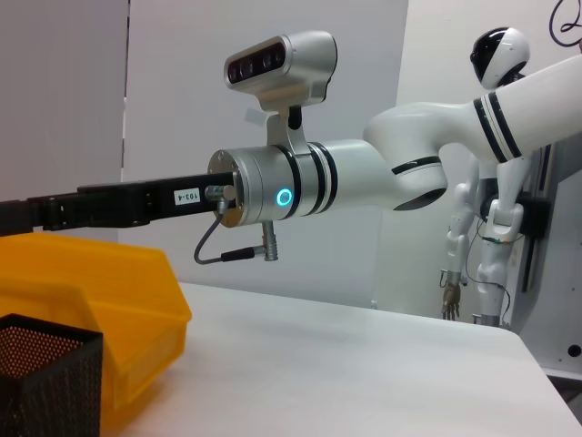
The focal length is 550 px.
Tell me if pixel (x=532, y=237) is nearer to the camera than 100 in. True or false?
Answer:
true
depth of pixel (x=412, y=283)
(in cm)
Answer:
240
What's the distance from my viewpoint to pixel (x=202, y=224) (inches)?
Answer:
33
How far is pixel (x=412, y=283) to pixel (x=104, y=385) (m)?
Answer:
2.11
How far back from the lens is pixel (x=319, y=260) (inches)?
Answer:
33
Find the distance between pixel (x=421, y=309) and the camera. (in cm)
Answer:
240
